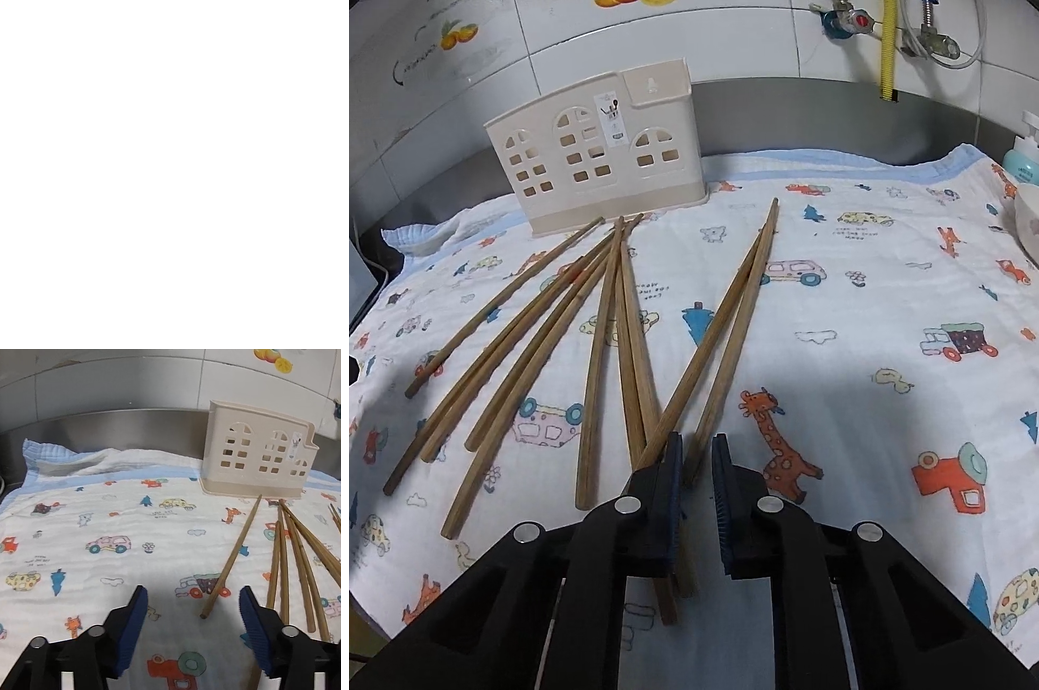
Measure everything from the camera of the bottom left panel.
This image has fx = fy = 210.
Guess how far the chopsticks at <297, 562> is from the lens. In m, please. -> 0.213
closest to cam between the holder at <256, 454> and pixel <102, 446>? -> holder at <256, 454>
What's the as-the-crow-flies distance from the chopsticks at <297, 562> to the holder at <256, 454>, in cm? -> 16.6
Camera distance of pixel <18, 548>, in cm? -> 21.8
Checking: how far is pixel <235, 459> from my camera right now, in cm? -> 29.1
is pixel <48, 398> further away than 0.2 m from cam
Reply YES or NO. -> YES.
